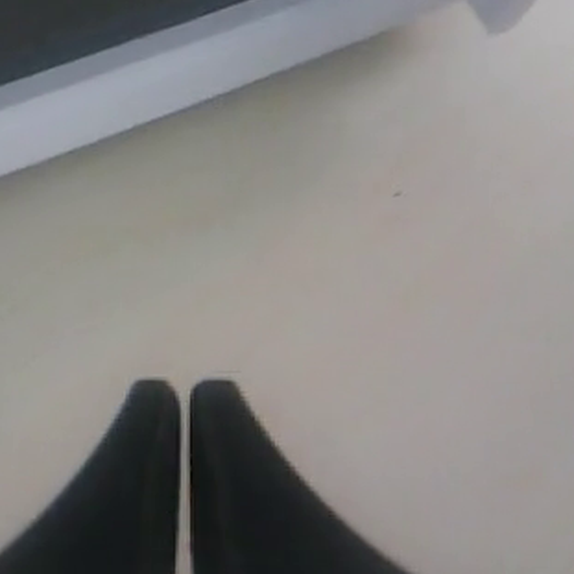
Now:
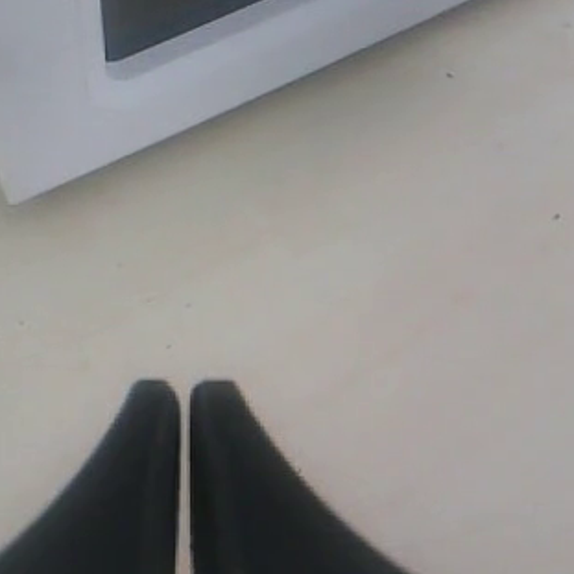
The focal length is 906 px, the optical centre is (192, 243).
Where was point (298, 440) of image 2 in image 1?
hidden
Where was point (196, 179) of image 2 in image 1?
[45, 190]
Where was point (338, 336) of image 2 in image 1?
[197, 341]
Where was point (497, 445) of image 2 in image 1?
[350, 432]
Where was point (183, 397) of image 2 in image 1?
on the gripper
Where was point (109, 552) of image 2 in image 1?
on the gripper
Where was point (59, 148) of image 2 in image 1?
out of view
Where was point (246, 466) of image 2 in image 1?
on the gripper
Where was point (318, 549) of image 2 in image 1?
on the gripper
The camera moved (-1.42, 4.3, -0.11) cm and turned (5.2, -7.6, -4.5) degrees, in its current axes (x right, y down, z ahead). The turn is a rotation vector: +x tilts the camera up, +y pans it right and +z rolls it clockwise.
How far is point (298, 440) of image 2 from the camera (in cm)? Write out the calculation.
Same point in image 1: hidden, so can't triangulate
Depth: about 39.2 cm
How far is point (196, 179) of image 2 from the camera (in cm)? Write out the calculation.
Same point in image 1: (45, 190)
Lens distortion: small
Corrected for the turn = (45, 190) rotated by (-5.2, 7.6, 4.5) degrees = (168, 266)
Parallax in y = 266 - 179 = 87 px
Pixels from centre = 266 - 243 = 23 px
Depth = (focal length * move down - pixels from centre * move ahead) / parallax = (906 * 4.3 - 23 * (-0.11)) / 87 = (3895.8 - (-2.53)) / 87 = 3898.33 / 87 = 44.8 cm
